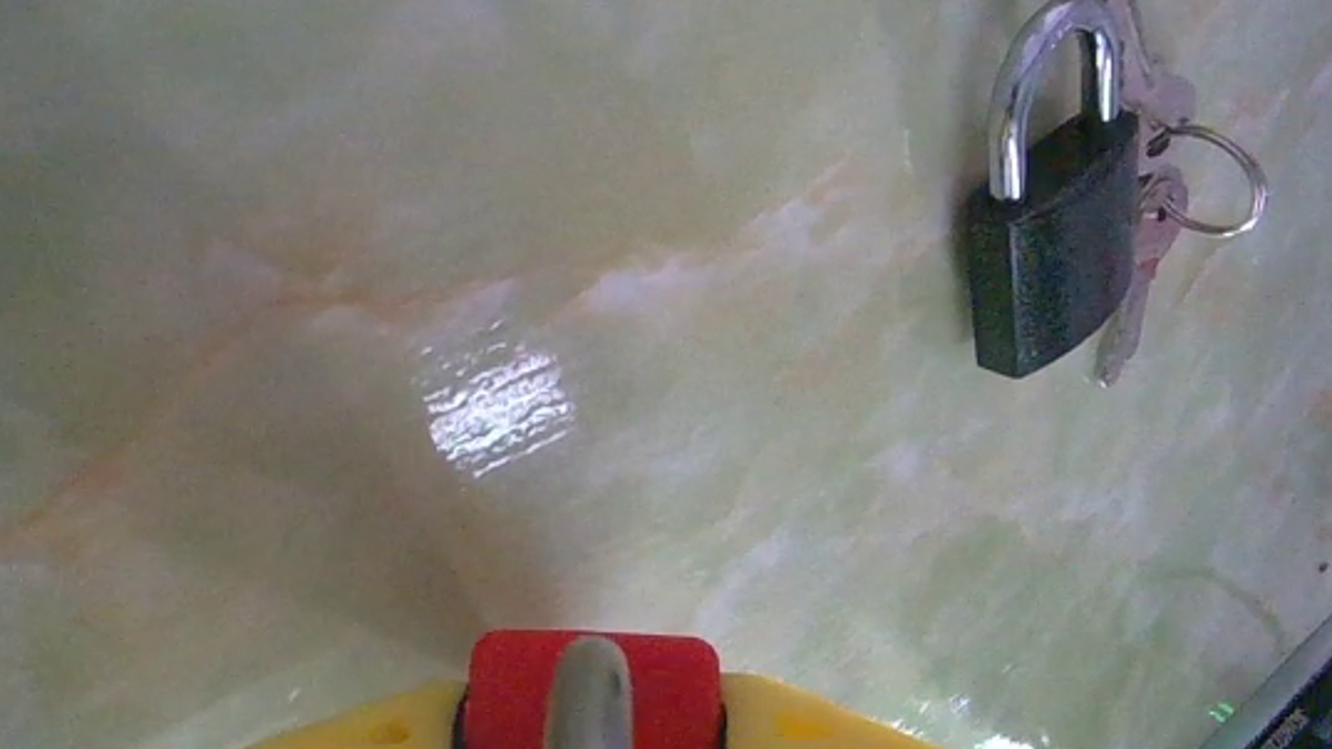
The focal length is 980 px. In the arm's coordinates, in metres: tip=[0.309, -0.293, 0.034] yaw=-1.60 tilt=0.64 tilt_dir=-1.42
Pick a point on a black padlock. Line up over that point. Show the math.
Black padlock: pixel (1052, 224)
Where the gripper would land: (482, 571)
Offset right in the picture: about 0.082 m
Offset up in the picture: about 0.031 m
Picture right, in the arm's axes = (cos(yaw), sin(yaw)) = (cos(-1.60), sin(-1.60)) = (-0.029, -1.000)
Picture up, in the arm's axes = (-sin(yaw), cos(yaw)) = (1.000, -0.029)
Move = offset right * picture right + offset up * picture up = 0.082 * (-0.029, -1.000) + 0.031 * (1.000, -0.029) = (0.029, -0.083) m
New position = tip + move = (0.309, -0.293) + (0.029, -0.083) = (0.338, -0.376) m
Distance to move = sqrt(0.029^2 + (-0.083)^2) = 0.088 m
Lined up before moving (within 0.02 m)? 0.088 >= 0.02, so no
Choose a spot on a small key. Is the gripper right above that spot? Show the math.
Small key: pixel (1162, 187)
Where the gripper would land: (482, 571)
Offset right in the picture: about 0.131 m
Offset up in the picture: about 0.029 m
Picture right, in the arm's axes = (cos(yaw), sin(yaw)) = (cos(-1.60), sin(-1.60)) = (-0.029, -1.000)
Picture up, in the arm's axes = (-sin(yaw), cos(yaw)) = (1.000, -0.029)
Move = offset right * picture right + offset up * picture up = 0.131 * (-0.029, -1.000) + 0.029 * (1.000, -0.029) = (0.025, -0.132) m
New position = tip + move = (0.309, -0.293) + (0.025, -0.132) = (0.334, -0.425) m
Distance to move = sqrt(0.025^2 + (-0.132)^2) = 0.134 m
Lined up (within 0.02 m)? 0.134 >= 0.02, so no
